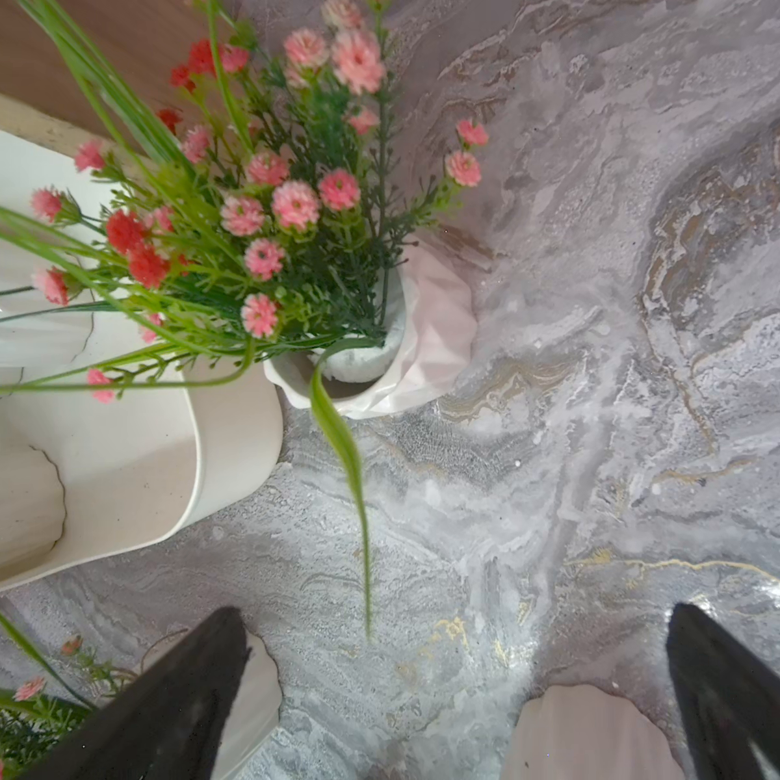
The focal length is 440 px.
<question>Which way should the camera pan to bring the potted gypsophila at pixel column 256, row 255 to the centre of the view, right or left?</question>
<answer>left</answer>
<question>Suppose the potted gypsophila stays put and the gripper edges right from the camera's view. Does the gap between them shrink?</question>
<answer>no</answer>
